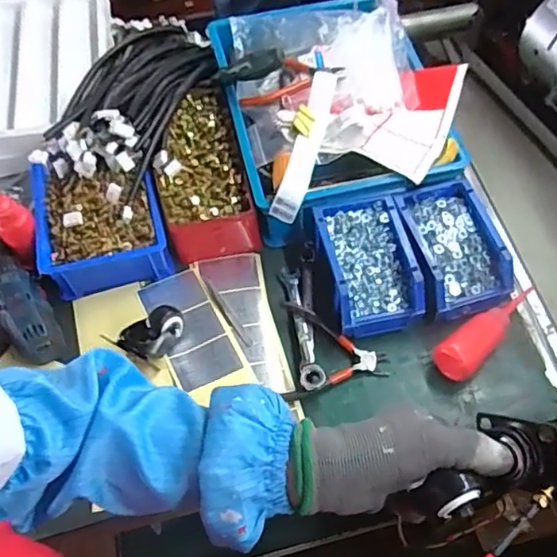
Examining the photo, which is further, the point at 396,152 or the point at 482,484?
the point at 396,152

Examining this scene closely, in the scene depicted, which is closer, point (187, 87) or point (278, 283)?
point (278, 283)

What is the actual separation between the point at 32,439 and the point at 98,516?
293 millimetres

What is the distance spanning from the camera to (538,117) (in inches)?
35.72

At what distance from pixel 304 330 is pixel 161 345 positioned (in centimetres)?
16.9

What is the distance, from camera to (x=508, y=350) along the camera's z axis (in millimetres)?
660

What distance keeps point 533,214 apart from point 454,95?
8.16 inches

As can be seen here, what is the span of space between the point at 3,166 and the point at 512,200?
73.2cm

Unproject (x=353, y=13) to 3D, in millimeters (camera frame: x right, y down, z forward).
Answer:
(117, -389, 921)

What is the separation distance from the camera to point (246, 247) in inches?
30.59

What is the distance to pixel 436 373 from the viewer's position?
2.187 ft

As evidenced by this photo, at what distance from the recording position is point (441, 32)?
3.737ft

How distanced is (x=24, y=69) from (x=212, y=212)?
1.745ft

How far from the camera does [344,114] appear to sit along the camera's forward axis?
77.4 centimetres

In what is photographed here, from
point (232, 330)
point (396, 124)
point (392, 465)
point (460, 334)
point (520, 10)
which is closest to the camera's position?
point (392, 465)

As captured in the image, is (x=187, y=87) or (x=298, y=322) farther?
(x=187, y=87)

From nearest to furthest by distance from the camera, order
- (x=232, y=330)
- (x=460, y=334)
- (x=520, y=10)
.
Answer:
(x=460, y=334) → (x=232, y=330) → (x=520, y=10)

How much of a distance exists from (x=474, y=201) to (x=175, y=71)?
1.537ft

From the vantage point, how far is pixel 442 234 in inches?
28.05

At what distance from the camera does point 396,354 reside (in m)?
0.67

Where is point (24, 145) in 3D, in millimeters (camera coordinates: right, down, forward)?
(-350, -176, 864)

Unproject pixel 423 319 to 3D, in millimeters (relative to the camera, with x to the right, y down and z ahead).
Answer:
(177, 51, 678)

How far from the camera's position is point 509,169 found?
880mm
